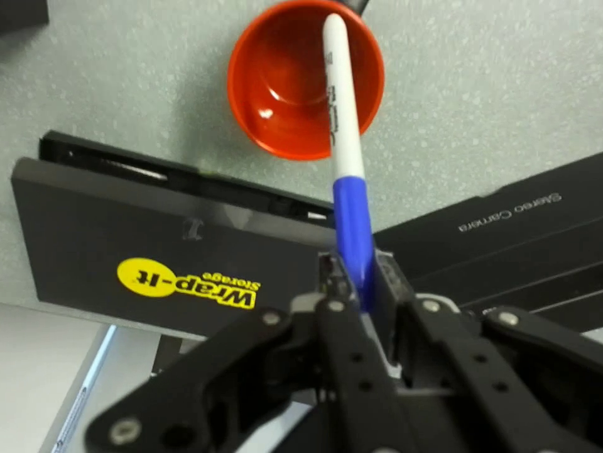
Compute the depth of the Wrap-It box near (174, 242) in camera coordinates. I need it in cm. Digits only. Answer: 34.0
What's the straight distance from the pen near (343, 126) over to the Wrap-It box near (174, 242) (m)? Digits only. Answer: 0.196
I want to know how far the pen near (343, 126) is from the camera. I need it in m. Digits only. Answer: 0.188
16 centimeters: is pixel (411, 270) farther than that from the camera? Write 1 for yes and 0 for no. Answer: 1
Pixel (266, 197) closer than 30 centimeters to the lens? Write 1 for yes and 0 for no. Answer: 0
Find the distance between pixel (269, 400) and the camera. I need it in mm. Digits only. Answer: 121
